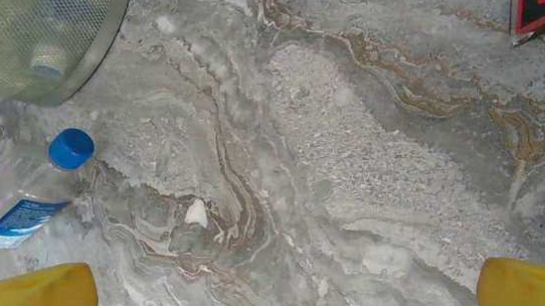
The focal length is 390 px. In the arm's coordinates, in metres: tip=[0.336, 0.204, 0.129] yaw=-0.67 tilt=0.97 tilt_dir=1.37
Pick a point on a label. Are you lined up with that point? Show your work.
Label: pixel (27, 217)
Where the gripper would land if it went straight down: (419, 282)
Offset right in the image ≈ -0.315 m
Offset up in the image ≈ 0.058 m
Image right, in the arm's axes = (cos(yaw), sin(yaw)) = (cos(-0.67), sin(-0.67)) = (0.784, -0.621)
Image up, in the arm's axes = (-sin(yaw), cos(yaw)) = (0.621, 0.784)
Move = offset right × image right + offset up × image up = -0.315 × (0.784, -0.621) + 0.058 × (0.621, 0.784) = (-0.211, 0.241) m
New position = tip + move = (0.336, 0.204) + (-0.211, 0.241) = (0.125, 0.445) m
Distance to move = √((-0.211)² + 0.241²) = 0.320 m
Lined up (within 0.02 m)? 0.320 ≥ 0.02, so no
